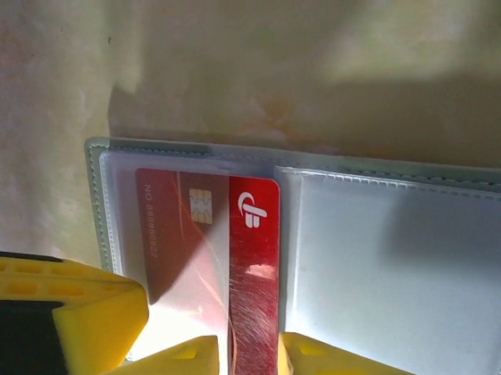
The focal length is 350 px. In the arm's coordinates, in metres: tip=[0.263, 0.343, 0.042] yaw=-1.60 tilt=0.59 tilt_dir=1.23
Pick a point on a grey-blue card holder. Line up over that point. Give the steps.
Grey-blue card holder: pixel (400, 267)
Spot straight below the gripper: (279, 319)
Error right in the picture ≈ 0.032 m
Error up in the picture ≈ 0.023 m
Picture right, in the arm's axes = (cos(yaw), sin(yaw)) = (cos(-1.60), sin(-1.60)) = (-0.029, -1.000)
Picture up, in the arm's axes = (-sin(yaw), cos(yaw)) = (1.000, -0.029)
Move = error right × picture right + error up × picture up = 0.032 × (-0.029, -1.000) + 0.023 × (1.000, -0.029) = (0.022, -0.033) m
New position = tip + move = (0.263, 0.343) + (0.022, -0.033) = (0.285, 0.310) m
Length of the move = √(0.022² + (-0.033)²) = 0.040 m
Already lined up (within 0.02 m)? 0.040 ≥ 0.02, so no
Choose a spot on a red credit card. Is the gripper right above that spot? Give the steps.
Red credit card: pixel (256, 285)
Spot straight below the gripper: (279, 319)
Error right in the picture ≈ -0.007 m
Error up in the picture ≈ 0.010 m
Picture right, in the arm's axes = (cos(yaw), sin(yaw)) = (cos(-1.60), sin(-1.60)) = (-0.029, -1.000)
Picture up, in the arm's axes = (-sin(yaw), cos(yaw)) = (1.000, -0.029)
Move = error right × picture right + error up × picture up = -0.007 × (-0.029, -1.000) + 0.010 × (1.000, -0.029) = (0.010, 0.007) m
New position = tip + move = (0.263, 0.343) + (0.010, 0.007) = (0.273, 0.350) m
Length of the move = √(0.010² + 0.007²) = 0.012 m
Lined up (within 0.02 m)? 0.012 < 0.02, so yes
